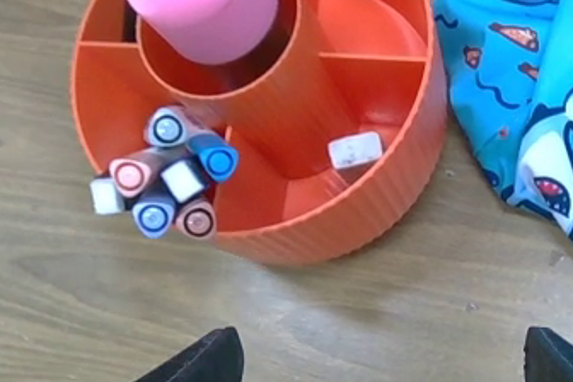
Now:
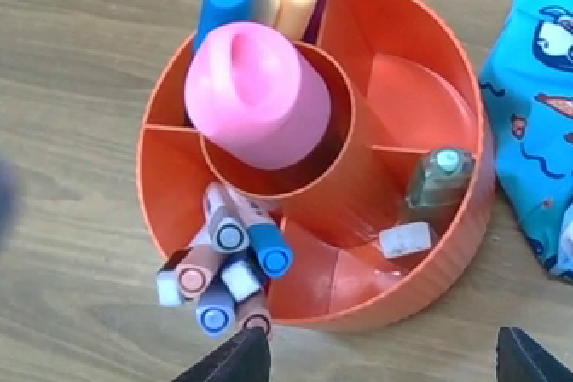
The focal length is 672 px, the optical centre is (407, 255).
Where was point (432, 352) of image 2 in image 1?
[388, 288]
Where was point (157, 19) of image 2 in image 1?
out of view
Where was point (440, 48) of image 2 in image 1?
out of view
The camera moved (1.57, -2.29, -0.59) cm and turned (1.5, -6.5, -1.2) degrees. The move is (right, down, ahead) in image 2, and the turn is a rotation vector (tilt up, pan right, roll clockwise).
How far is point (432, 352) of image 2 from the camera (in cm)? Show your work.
In image 1: (388, 288)
Lens distortion: small
With the camera's turn undone = (388, 288) rotated by (-1.5, 6.5, 1.2) degrees = (464, 306)
Parallax in y = 306 - 352 = -46 px
Pixels from centre = 306 - 255 = 51 px
Depth = (focal length × move down - pixels from centre × move ahead) / parallax = (672 × (-2.29) - 51 × (-0.59)) / (-46) = (-1538.88 - (-30.09)) / (-46) = -1508.79 / (-46) = 32.8 cm
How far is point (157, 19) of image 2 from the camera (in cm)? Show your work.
In image 1: out of view, so can't triangulate
Depth by eye ≈ 43.1 cm
